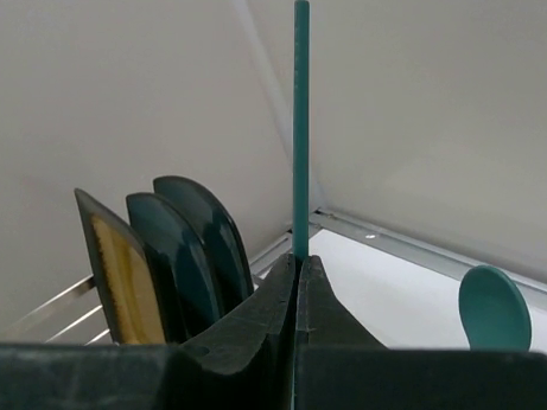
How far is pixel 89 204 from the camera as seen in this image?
16.15 inches

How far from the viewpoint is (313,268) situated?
0.421ft

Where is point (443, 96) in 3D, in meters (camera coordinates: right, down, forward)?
(0.174, -0.112, 0.464)

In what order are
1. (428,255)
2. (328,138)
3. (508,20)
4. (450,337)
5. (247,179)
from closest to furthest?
(508,20) → (450,337) → (428,255) → (328,138) → (247,179)

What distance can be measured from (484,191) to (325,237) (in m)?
0.251

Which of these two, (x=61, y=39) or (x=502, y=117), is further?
(x=61, y=39)

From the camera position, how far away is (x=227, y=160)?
0.696 m

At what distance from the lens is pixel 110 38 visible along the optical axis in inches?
22.55

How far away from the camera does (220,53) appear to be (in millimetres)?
657

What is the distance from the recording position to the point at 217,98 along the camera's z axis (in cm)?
66.8

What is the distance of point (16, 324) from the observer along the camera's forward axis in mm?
572

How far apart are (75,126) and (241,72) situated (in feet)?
0.783

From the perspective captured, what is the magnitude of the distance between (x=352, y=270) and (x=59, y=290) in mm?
366

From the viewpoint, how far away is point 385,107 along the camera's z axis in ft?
1.783

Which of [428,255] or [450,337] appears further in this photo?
[428,255]

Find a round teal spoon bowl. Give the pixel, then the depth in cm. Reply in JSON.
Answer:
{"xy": [495, 308], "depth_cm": 18.3}

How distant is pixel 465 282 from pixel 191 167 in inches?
20.34

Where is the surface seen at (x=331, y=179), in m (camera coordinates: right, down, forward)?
(0.093, -0.040, 0.733)

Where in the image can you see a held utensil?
(300, 128)
